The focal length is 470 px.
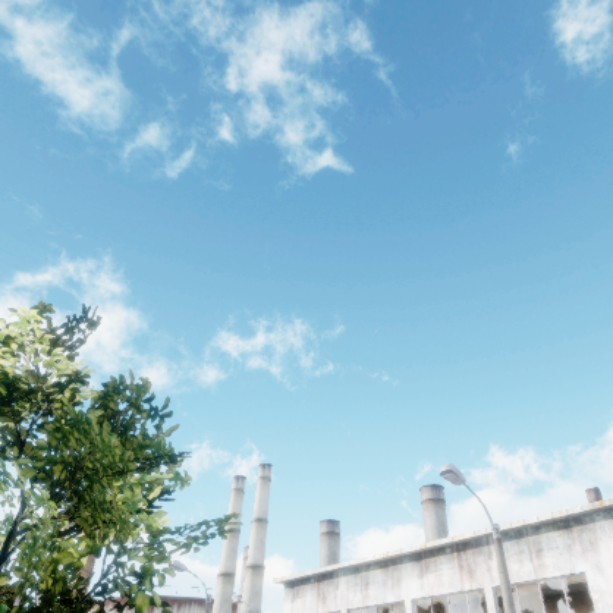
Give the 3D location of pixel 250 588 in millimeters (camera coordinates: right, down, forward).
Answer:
(-7203, 37413, 58833)

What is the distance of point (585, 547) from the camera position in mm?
14574

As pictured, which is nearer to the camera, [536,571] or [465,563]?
[536,571]

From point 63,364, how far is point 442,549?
18355mm

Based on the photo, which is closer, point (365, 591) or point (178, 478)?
point (178, 478)

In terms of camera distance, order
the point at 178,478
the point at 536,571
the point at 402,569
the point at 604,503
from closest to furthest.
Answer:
the point at 178,478, the point at 604,503, the point at 536,571, the point at 402,569

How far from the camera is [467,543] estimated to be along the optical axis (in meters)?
18.1

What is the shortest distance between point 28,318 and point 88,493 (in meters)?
2.19

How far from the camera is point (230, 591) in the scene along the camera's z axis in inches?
2507

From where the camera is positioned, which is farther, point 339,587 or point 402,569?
point 339,587

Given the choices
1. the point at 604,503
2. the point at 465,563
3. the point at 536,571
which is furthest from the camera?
the point at 465,563

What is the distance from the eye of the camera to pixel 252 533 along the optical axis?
63.9 m

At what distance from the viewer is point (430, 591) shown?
60.2 feet

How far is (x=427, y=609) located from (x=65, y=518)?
112ft

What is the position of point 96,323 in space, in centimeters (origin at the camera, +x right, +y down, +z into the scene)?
(-295, 33, 719)

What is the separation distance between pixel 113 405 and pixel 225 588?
229 ft

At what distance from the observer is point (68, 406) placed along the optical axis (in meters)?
5.44

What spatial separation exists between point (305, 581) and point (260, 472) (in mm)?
46980

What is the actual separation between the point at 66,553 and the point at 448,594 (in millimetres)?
18420

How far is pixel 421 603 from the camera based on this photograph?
2135 centimetres

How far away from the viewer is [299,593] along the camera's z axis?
24296 millimetres

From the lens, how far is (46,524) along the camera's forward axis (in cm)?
439

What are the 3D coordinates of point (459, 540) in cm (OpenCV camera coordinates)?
(650, 998, 1811)
